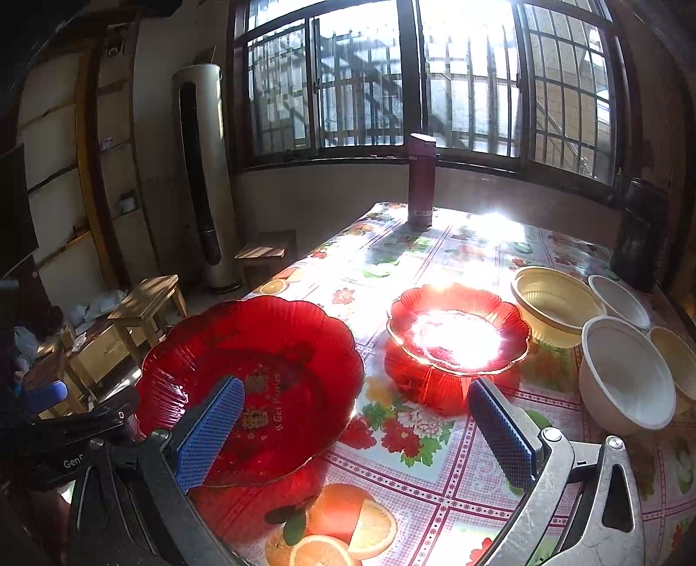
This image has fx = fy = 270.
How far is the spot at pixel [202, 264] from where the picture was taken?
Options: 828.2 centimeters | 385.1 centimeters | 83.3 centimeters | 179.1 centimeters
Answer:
179.1 centimeters
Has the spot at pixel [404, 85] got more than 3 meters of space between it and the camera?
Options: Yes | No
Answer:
No
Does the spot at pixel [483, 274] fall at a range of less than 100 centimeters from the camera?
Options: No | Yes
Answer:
Yes
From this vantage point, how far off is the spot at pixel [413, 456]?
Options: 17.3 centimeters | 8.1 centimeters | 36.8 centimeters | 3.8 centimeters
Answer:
17.3 centimeters
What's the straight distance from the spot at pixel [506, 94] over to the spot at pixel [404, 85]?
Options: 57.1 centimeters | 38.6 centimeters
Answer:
57.1 centimeters
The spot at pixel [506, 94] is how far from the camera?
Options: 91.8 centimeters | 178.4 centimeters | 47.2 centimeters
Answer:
91.8 centimeters
